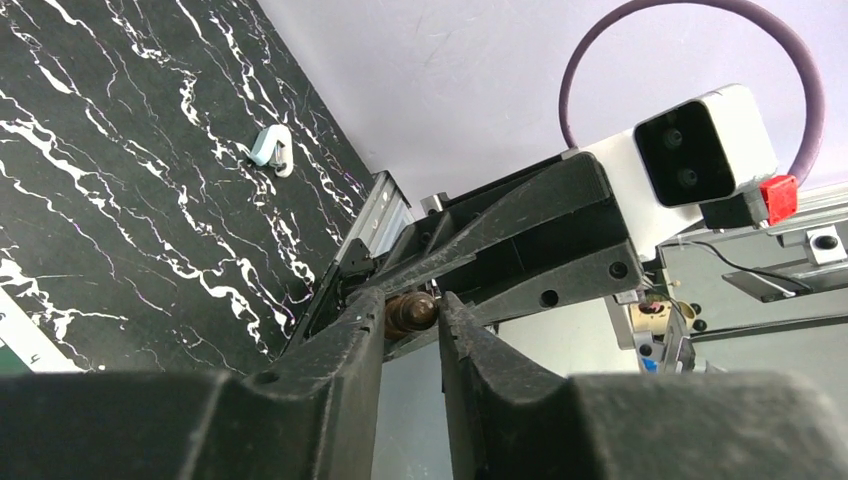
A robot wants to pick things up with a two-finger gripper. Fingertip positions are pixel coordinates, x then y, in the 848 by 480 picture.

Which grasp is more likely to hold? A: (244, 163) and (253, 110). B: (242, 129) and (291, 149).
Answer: B

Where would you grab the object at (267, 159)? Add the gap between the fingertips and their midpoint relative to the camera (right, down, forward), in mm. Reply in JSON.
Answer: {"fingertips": [[254, 124], [288, 183]], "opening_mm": 84, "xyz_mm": [-190, -118, 569]}

